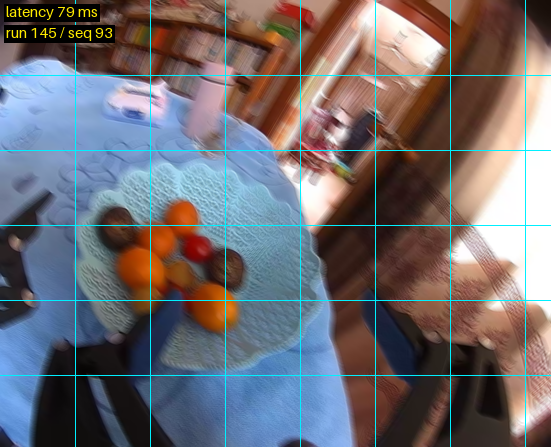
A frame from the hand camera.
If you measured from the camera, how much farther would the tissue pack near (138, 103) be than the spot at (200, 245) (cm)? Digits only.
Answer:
11.7
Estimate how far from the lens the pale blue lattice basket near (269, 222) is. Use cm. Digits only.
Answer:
25.5
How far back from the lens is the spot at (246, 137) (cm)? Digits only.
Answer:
49.0
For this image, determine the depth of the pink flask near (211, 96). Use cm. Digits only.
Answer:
34.7
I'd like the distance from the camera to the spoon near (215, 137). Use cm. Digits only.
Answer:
35.4
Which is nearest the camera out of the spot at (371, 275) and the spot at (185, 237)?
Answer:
spot at (185, 237)
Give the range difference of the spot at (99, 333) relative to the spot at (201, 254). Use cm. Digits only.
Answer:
-8.4
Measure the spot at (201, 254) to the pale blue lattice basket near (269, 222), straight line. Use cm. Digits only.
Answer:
8.9
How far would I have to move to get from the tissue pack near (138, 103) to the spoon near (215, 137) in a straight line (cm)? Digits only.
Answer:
17.8
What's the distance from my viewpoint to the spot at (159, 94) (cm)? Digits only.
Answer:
35.3
